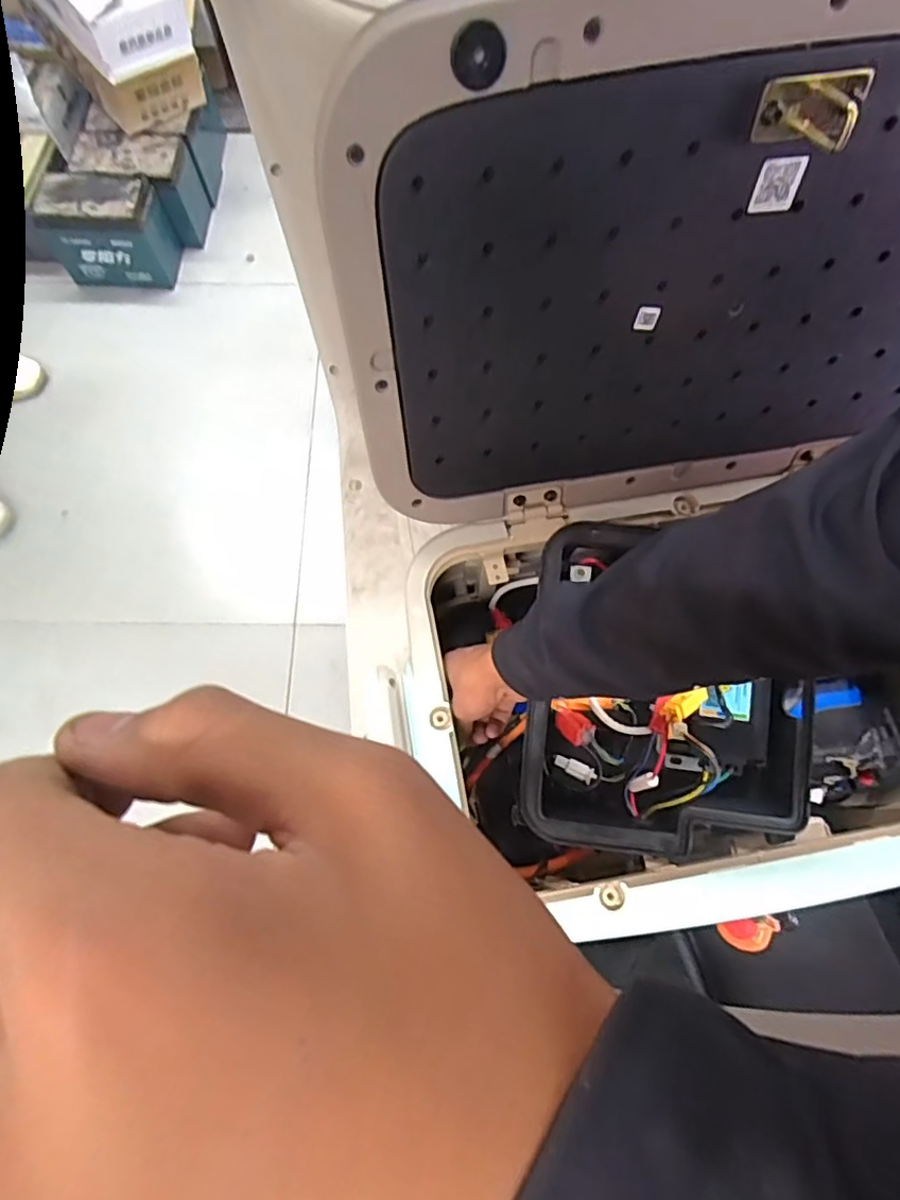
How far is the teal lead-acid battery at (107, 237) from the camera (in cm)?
137.4
